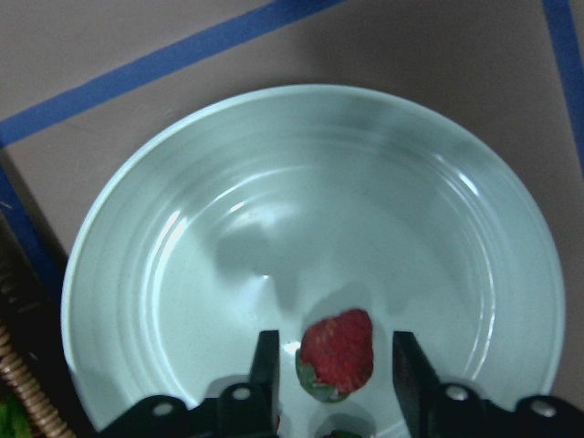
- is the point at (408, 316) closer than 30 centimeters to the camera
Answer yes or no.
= yes
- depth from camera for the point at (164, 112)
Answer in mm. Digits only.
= 174
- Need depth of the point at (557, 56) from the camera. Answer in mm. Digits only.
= 171
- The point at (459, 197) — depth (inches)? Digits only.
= 6.9
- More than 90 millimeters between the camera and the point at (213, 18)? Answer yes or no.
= yes
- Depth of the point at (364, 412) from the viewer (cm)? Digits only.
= 20.5
